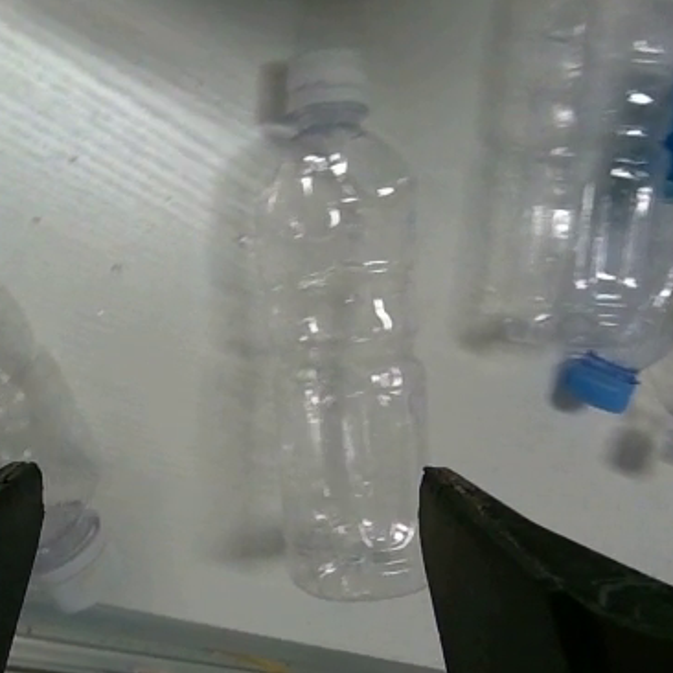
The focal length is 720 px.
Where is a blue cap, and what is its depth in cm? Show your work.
Pixel: (600, 383)
Opposite edges: (565, 367), (631, 396)
Apparent size = sqrt((631 - 565)^2 + (396 - 367)^2) = 72 px
Actual size: about 3.6 cm
Distance = focal length * actual size / apparent size = 720 * 3.6 / 72 = 36.0 cm
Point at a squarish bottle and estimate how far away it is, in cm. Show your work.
Pixel: (333, 217)
Opposite edges: (324, 50), (355, 599)
Apparent size = sqrt((355 - 324)^2 + (599 - 50)^2) = 550 px
Actual size: about 25.0 cm
Distance = focal length * actual size / apparent size = 720 * 25.0 / 550 = 32.7 cm
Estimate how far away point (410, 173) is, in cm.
32.5
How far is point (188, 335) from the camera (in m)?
0.297
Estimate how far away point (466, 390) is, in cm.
36.9
